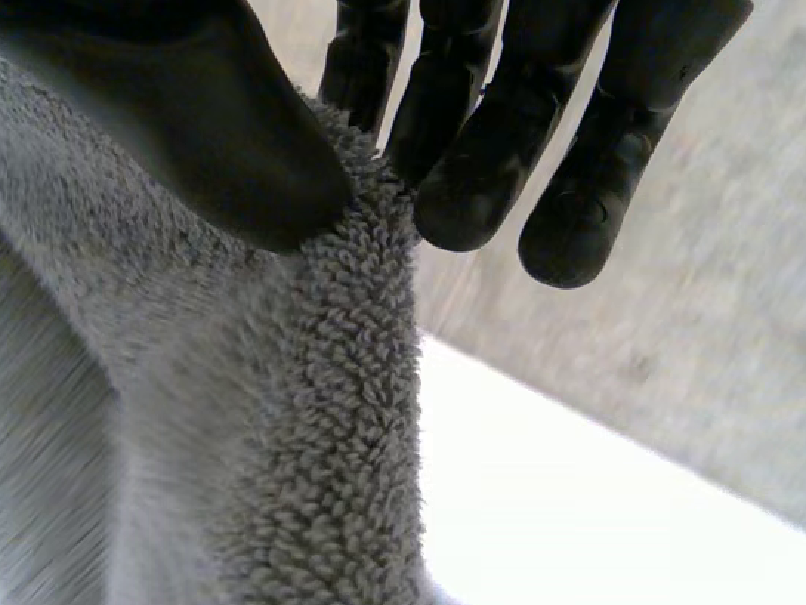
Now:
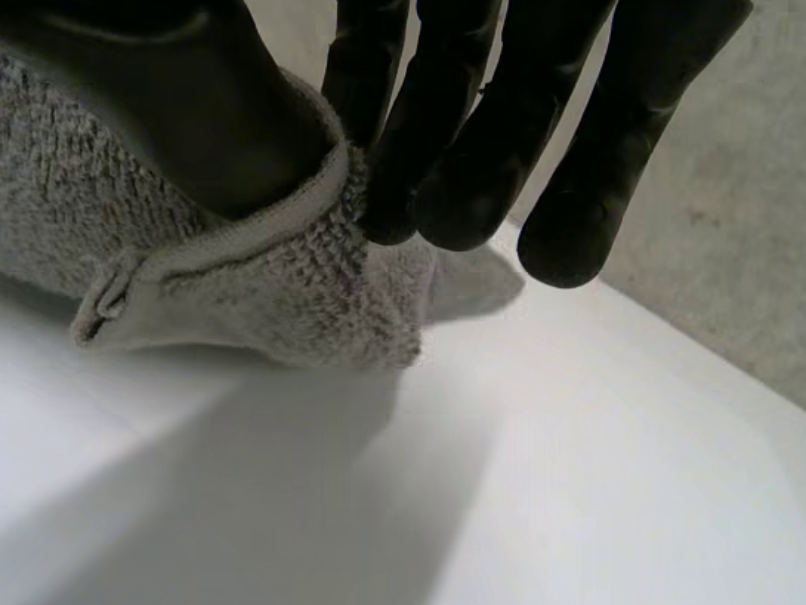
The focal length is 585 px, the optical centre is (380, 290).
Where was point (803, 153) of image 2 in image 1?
out of view
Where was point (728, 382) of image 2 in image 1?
out of view
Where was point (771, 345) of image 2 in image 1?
out of view
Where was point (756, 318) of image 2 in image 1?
out of view
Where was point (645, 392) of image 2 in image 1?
out of view
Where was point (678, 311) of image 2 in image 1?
out of view
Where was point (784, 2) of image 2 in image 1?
out of view
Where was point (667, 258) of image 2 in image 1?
out of view
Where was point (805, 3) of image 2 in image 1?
out of view
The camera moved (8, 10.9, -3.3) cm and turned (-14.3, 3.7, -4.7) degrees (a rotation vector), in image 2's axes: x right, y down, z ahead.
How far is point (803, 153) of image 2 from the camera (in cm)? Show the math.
Same point in image 1: out of view, so can't triangulate
Depth ≈ 53.5 cm
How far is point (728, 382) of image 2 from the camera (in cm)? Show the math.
Same point in image 1: out of view, so can't triangulate
Depth ≈ 54.2 cm
